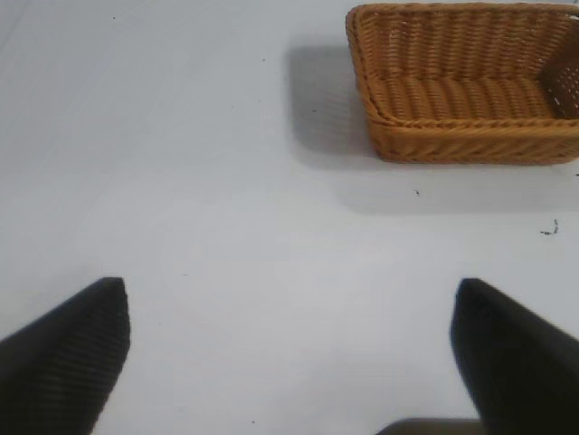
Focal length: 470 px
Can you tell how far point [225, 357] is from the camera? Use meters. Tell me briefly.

0.324 m, roughly.

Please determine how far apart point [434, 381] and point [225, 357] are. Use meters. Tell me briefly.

Somewhere around 0.145 m.

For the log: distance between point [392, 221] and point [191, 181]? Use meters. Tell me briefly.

0.178 m

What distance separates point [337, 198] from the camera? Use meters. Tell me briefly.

Maybe 0.411 m.

